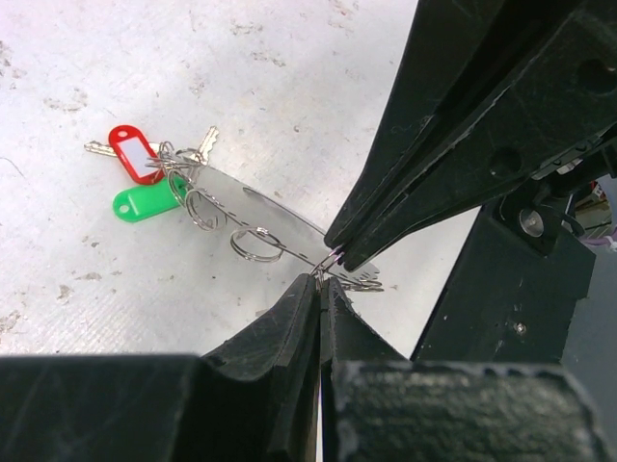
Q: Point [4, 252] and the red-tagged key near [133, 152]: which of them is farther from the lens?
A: The red-tagged key near [133, 152].
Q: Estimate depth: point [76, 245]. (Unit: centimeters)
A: 26.4 centimeters.
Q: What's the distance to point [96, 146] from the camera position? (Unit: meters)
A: 0.287 meters.
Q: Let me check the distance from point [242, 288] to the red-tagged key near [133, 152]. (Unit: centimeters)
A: 11.8 centimeters.
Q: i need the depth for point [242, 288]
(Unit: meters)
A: 0.288 meters.
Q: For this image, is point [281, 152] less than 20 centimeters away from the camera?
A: No.
